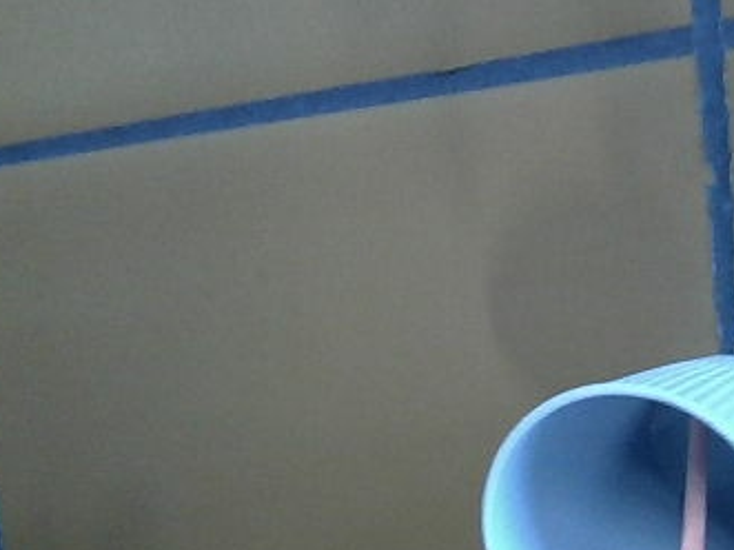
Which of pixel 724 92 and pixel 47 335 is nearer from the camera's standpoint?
pixel 724 92

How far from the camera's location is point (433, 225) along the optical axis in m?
0.390

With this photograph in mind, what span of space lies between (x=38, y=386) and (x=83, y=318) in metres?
0.050

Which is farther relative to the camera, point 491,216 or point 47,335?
point 47,335

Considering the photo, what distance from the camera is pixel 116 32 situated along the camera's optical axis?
46.5cm

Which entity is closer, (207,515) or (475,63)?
(475,63)

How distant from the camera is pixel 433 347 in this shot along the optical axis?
0.397 metres

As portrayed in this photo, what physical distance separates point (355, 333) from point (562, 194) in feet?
0.351

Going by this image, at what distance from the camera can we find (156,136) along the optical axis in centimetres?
46.1

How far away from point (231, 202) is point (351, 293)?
0.068 meters

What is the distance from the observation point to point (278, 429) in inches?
17.55

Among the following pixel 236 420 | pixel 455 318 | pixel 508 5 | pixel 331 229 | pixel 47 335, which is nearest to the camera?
pixel 508 5

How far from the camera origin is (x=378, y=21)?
392 millimetres

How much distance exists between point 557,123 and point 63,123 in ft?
0.797

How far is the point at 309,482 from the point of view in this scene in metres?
0.440

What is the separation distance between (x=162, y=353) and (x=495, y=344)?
0.551 feet

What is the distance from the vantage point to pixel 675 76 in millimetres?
332

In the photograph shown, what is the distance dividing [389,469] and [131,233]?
0.160 metres

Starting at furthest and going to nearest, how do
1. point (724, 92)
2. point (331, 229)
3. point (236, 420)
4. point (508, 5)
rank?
1. point (236, 420)
2. point (331, 229)
3. point (508, 5)
4. point (724, 92)

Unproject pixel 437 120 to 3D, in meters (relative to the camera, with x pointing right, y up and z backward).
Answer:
(0.027, 0.057, -0.384)

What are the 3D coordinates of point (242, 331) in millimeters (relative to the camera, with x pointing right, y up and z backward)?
(-52, -24, -449)

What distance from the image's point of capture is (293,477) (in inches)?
17.52

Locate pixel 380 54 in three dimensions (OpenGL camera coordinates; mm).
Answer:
(6, 83, -393)
